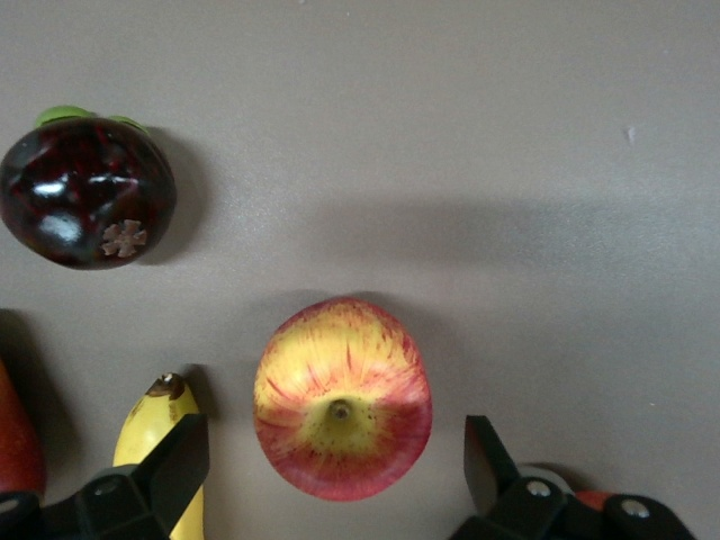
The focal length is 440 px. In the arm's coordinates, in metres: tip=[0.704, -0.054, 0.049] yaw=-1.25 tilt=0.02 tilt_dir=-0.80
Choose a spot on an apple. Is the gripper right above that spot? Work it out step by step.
Apple: pixel (341, 414)
Going straight down, the gripper lands at: (336, 439)
Offset right in the image ~ 0.003 m
Offset up in the image ~ 0.014 m
Image right, in the arm's axes = (cos(yaw), sin(yaw)) = (cos(-1.25), sin(-1.25)) = (0.315, -0.949)
Image up, in the arm's axes = (-sin(yaw), cos(yaw)) = (0.949, 0.315)
Move = offset right * image right + offset up * image up = 0.003 * (0.315, -0.949) + 0.014 * (0.949, 0.315) = (0.014, 0.002) m
Target = tip + move = (0.704, -0.054) + (0.014, 0.002) = (0.718, -0.052) m
Length of the move = sqrt(0.014**2 + 0.002**2) = 0.014 m
Lined up (within 0.02 m)? 0.014 < 0.02, so yes
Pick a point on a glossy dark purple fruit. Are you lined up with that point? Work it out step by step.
Glossy dark purple fruit: pixel (84, 191)
Going straight down, the gripper lands at: (336, 439)
Offset right in the image ~ -0.087 m
Offset up in the image ~ 0.094 m
Image right, in the arm's axes = (cos(yaw), sin(yaw)) = (cos(-1.25), sin(-1.25)) = (0.315, -0.949)
Image up, in the arm's axes = (-sin(yaw), cos(yaw)) = (0.949, 0.315)
Move = offset right * image right + offset up * image up = -0.087 * (0.315, -0.949) + 0.094 * (0.949, 0.315) = (0.062, 0.112) m
Target = tip + move = (0.704, -0.054) + (0.062, 0.112) = (0.766, 0.058) m
Length of the move = sqrt(0.062**2 + 0.112**2) = 0.128 m
Lined up (within 0.02 m)? 0.128 >= 0.02, so no
